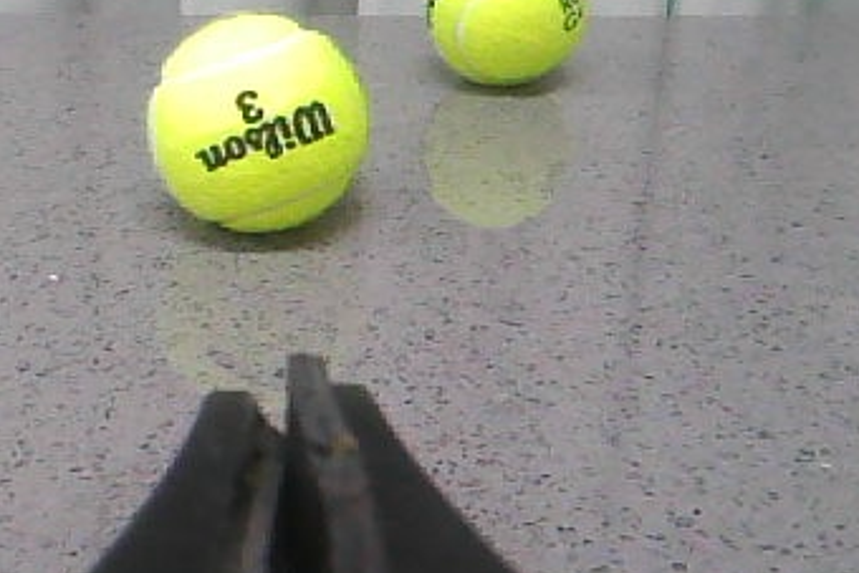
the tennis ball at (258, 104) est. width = 7.0cm.
